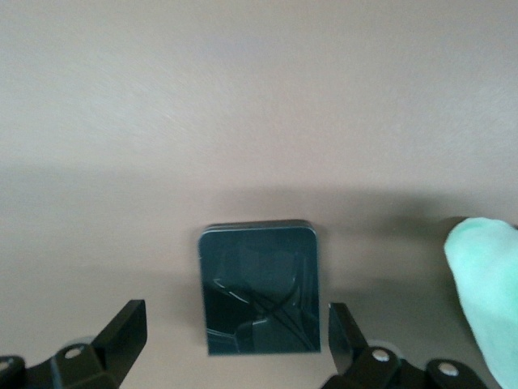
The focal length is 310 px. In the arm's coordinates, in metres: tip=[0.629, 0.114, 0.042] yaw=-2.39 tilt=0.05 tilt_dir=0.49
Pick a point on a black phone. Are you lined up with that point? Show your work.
Black phone: pixel (259, 287)
Spot straight below the gripper: (245, 285)
Offset right in the image ~ 0.009 m
Offset up in the image ~ -0.001 m
Image right, in the arm's axes = (cos(yaw), sin(yaw)) = (cos(-2.39), sin(-2.39)) = (-0.731, -0.683)
Image up, in the arm's axes = (-sin(yaw), cos(yaw)) = (0.683, -0.731)
Move = offset right * image right + offset up * image up = 0.009 * (-0.731, -0.683) + (-0.001) * (0.683, -0.731) = (-0.007, -0.005) m
Target = tip + move = (0.629, 0.114) + (-0.007, -0.005) = (0.622, 0.109) m
Distance to move = sqrt((-0.007)**2 + (-0.005)**2) = 0.009 m
Lined up (within 0.02 m)? 0.009 < 0.02, so yes
